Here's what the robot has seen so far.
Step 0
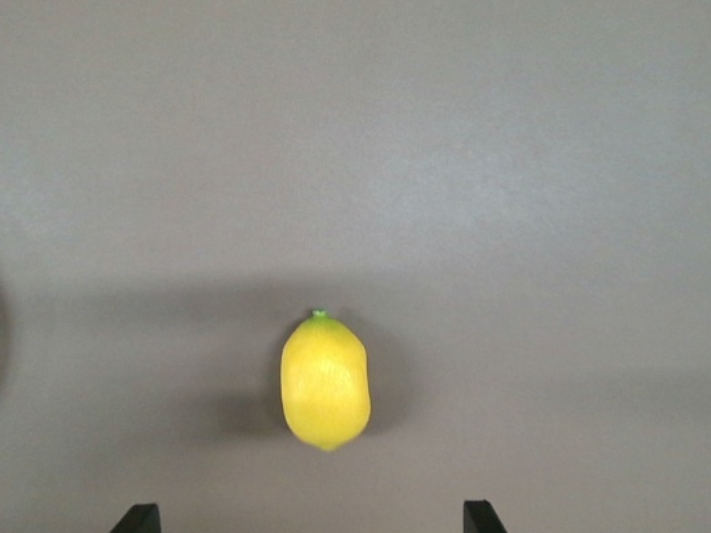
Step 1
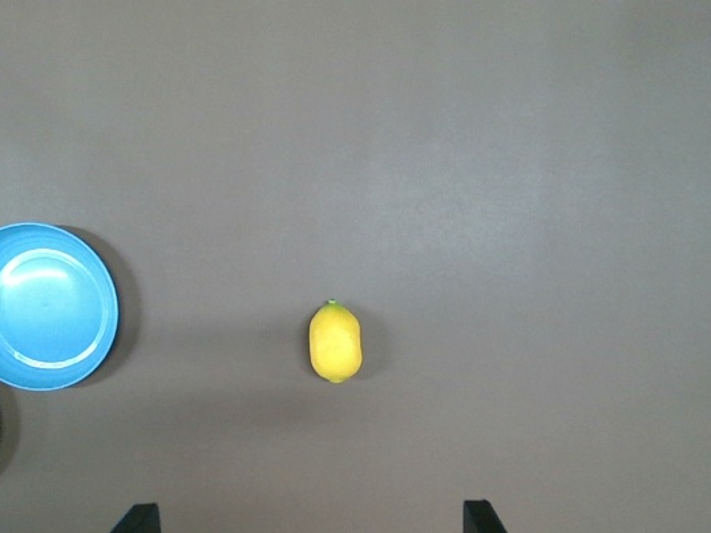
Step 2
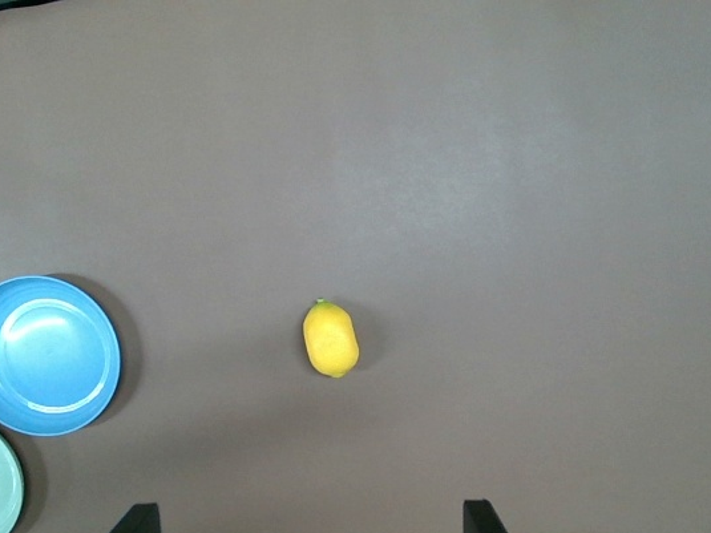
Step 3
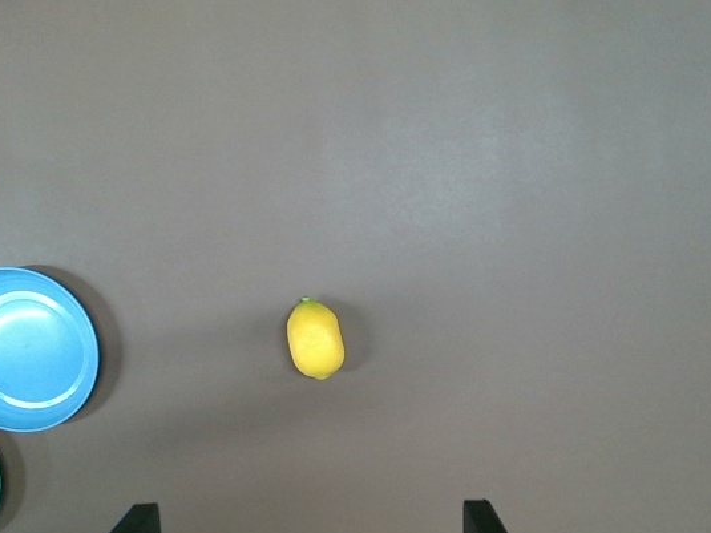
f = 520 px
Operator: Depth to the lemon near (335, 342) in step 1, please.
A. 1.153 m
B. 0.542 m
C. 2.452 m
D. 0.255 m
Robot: B
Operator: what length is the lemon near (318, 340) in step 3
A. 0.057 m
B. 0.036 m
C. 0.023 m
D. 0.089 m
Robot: D
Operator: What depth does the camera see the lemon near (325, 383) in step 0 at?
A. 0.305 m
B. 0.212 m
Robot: A
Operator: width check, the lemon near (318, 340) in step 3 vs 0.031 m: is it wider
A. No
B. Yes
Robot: B
